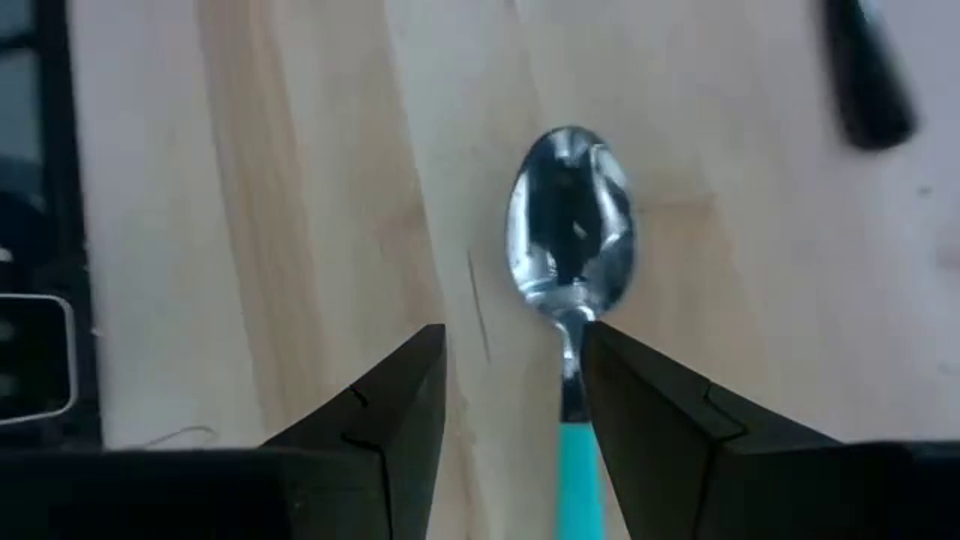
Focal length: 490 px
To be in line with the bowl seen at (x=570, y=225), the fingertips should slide 0.016 m to the right.
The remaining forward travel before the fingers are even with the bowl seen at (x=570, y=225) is 0.038 m.
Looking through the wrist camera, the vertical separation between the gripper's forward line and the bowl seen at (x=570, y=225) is 0.018 m up.
